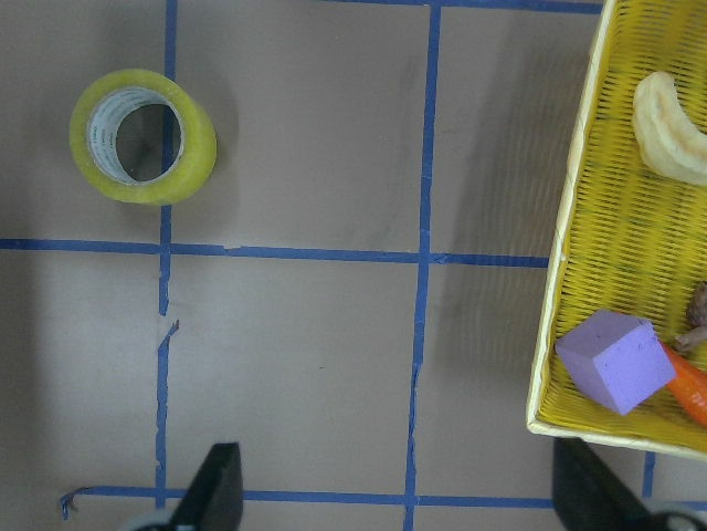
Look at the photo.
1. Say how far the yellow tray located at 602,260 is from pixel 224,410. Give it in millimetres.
Close to 388 mm.
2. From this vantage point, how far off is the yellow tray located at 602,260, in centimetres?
It's roughly 48.3 cm from the lens.
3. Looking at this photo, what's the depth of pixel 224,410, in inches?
Approximately 19.6 in.
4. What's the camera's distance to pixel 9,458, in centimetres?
49.8 cm, roughly.
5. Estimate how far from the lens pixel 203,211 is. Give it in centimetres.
Depth: 48.2 cm.
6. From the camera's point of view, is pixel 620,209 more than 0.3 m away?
yep
